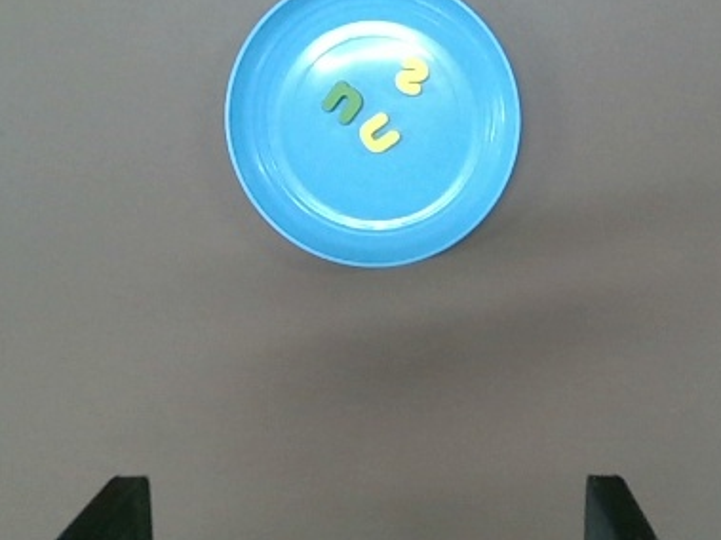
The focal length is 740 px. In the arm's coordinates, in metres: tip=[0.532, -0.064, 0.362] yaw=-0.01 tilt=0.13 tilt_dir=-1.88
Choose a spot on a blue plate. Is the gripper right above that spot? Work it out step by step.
Blue plate: pixel (375, 105)
Going straight down, the gripper lands at: (421, 195)
Gap right in the picture ≈ -0.030 m
Gap up in the picture ≈ 0.063 m
Picture right, in the arm's axes = (cos(yaw), sin(yaw)) = (cos(-0.01), sin(-0.01)) = (1.000, -0.010)
Picture up, in the arm's axes = (-sin(yaw), cos(yaw)) = (0.010, 1.000)
Move = gap right × picture right + gap up × picture up = -0.030 × (1.000, -0.010) + 0.063 × (0.010, 1.000) = (-0.029, 0.063) m
Goal = tip + move = (0.532, -0.064) + (-0.029, 0.063) = (0.503, -0.001) m
Distance to move = √((-0.029)² + 0.063²) = 0.069 m
Lined up (within 0.02 m)? 0.069 ≥ 0.02, so no
